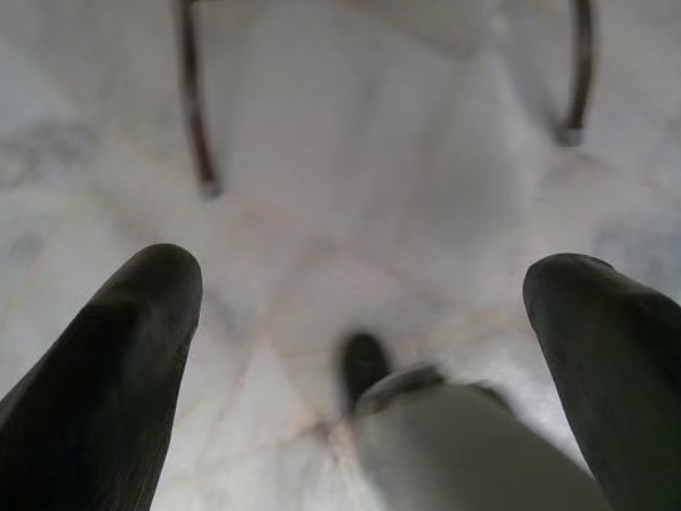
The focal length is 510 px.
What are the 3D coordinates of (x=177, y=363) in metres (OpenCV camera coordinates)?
(-0.029, 0.019, 0.090)

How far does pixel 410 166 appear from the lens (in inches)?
25.14

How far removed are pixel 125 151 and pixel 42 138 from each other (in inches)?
4.66

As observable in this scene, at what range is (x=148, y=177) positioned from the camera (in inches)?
25.04

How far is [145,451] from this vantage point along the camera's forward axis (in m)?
0.075

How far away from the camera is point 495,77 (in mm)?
644

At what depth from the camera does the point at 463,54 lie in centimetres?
65.0

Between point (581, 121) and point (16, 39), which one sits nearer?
point (581, 121)

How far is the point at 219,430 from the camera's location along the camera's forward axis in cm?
62.5

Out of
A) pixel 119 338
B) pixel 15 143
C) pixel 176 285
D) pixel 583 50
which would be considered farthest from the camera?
pixel 15 143

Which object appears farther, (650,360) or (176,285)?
(176,285)

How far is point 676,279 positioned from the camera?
24.88 inches

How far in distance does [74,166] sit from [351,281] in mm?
381

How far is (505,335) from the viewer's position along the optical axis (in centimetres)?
63.0

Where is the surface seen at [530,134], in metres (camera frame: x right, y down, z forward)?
(0.236, -0.150, 0.638)

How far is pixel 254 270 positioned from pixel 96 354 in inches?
22.47

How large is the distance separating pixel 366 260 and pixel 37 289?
0.414 meters

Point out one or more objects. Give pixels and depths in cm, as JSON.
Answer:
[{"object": "pale floor", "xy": [403, 147], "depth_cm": 64.0}]
